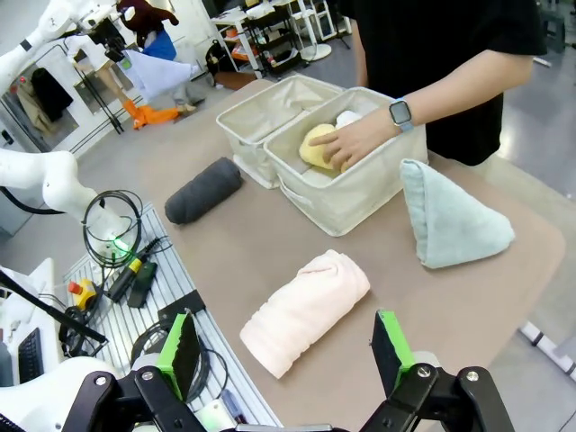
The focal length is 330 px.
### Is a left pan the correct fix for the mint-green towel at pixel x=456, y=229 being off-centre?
no

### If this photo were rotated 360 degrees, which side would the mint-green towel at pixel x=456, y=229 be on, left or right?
right

